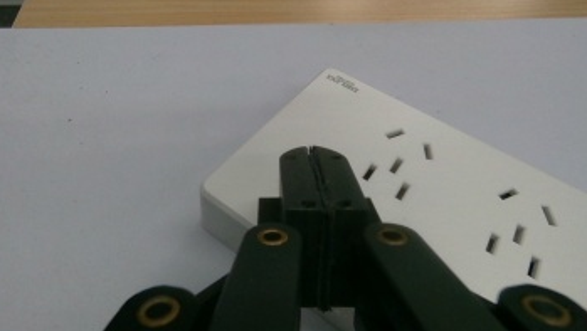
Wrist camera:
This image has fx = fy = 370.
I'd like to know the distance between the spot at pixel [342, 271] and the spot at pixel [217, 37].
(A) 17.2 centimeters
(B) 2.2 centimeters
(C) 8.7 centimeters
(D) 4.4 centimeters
(A)
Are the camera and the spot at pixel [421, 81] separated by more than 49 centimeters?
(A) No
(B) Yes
(A)
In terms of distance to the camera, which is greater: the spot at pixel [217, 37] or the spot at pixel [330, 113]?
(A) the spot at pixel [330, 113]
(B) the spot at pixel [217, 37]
(B)
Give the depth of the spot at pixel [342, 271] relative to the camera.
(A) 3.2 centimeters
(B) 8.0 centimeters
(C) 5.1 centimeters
(B)
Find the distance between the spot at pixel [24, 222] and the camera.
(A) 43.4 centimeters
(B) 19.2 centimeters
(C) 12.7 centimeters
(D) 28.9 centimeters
(C)
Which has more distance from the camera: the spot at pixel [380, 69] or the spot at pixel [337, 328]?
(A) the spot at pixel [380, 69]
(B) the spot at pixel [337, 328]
(A)
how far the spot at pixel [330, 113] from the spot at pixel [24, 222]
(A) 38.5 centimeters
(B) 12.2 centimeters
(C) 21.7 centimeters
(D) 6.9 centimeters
(B)
